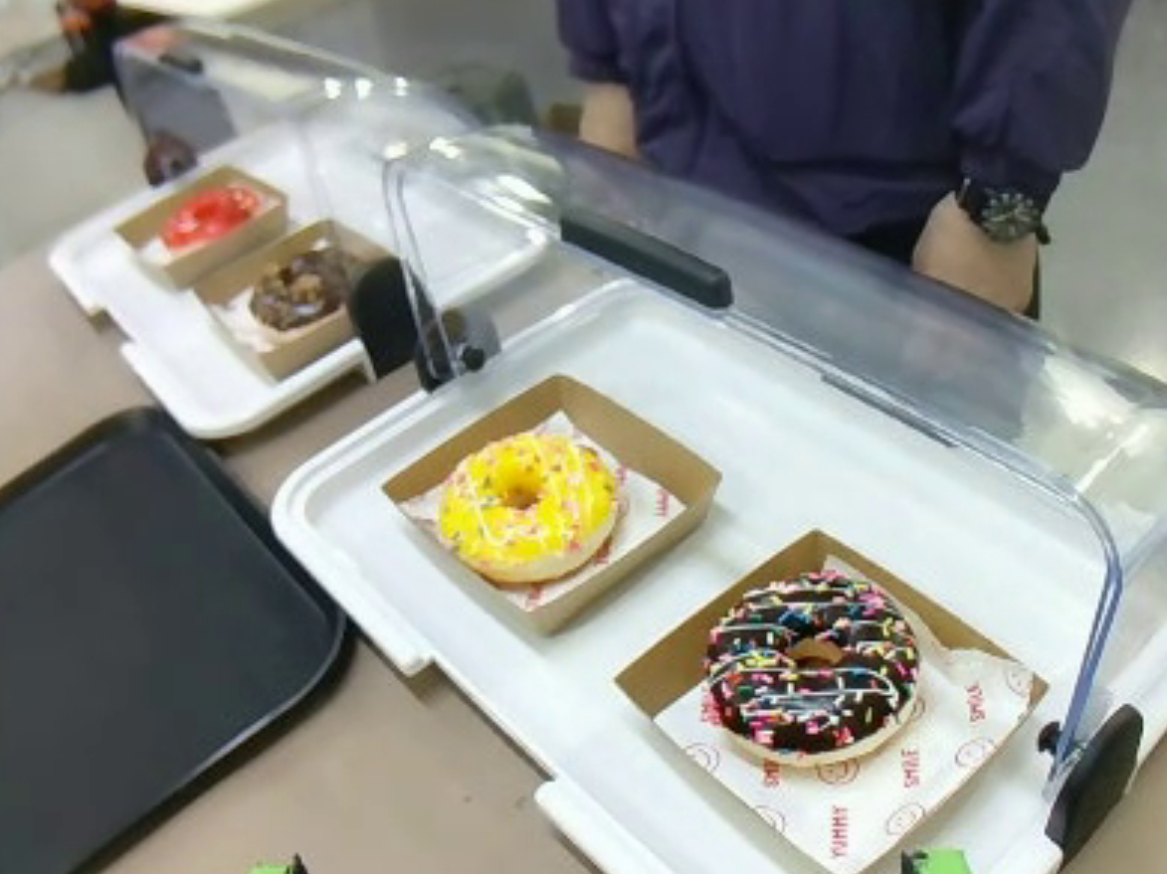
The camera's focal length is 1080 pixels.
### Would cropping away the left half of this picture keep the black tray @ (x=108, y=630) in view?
no

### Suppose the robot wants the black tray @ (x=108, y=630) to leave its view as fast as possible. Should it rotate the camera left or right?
right

